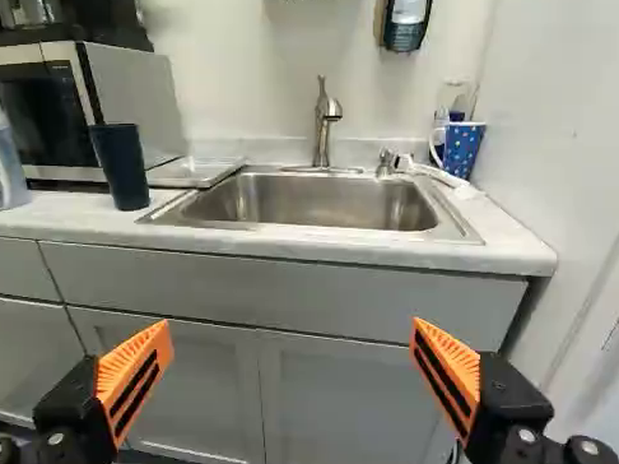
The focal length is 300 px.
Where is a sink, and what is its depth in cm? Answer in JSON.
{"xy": [302, 200], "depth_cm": 93.6}
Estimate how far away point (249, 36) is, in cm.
90.3
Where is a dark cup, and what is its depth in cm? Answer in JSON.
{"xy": [122, 166], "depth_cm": 59.7}
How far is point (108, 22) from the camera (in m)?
0.71
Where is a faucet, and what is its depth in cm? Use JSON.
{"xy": [324, 128], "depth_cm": 88.5}
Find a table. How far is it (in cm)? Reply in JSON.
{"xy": [74, 228], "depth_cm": 57.7}
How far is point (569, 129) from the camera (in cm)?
43.8
